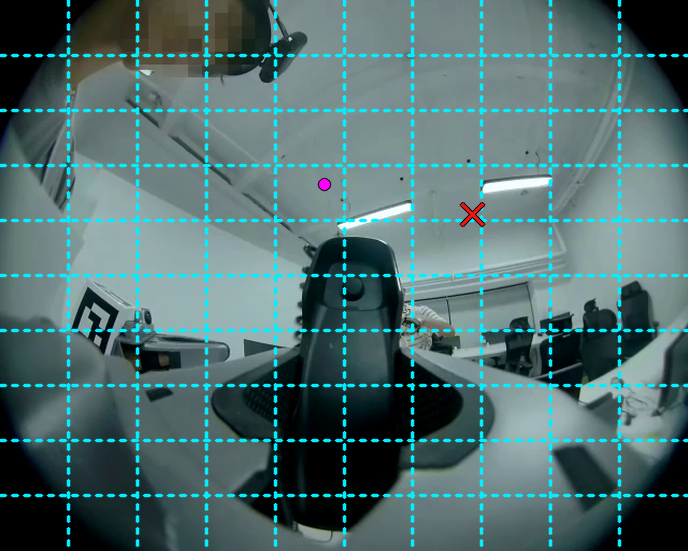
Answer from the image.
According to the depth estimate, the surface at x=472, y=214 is 8.7 ft from the camera.
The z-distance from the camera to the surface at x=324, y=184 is 8.1 ft.
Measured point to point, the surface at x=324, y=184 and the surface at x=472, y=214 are 9.5 ft apart.
